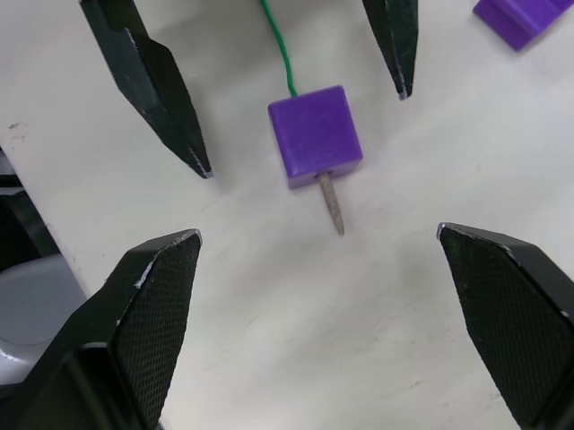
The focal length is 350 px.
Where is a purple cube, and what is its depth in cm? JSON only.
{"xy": [317, 141], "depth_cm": 12.9}
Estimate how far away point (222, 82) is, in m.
0.151
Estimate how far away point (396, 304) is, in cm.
14.0
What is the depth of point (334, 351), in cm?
13.6
